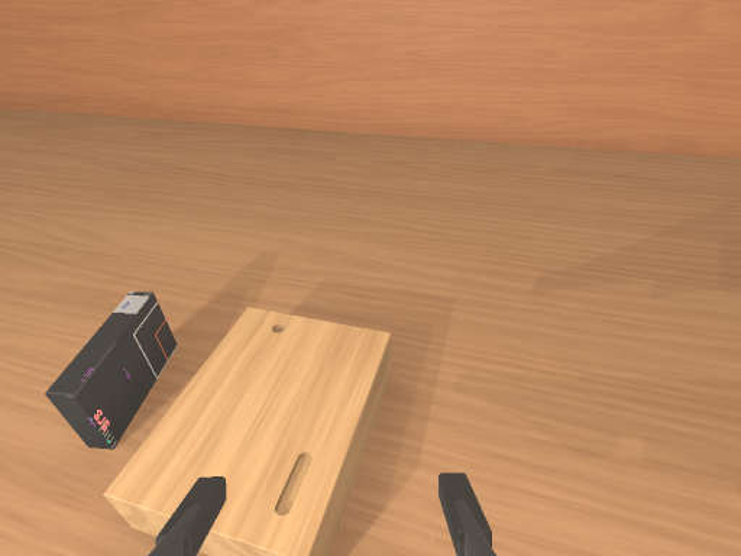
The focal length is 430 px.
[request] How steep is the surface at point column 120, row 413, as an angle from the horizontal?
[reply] ~90°
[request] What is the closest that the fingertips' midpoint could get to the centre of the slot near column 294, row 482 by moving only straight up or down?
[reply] ~2 inches
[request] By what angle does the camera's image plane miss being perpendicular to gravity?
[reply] ~52°
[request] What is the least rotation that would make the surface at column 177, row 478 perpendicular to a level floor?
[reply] ~90°
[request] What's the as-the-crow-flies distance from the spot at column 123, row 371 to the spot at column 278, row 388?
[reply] ~4 inches
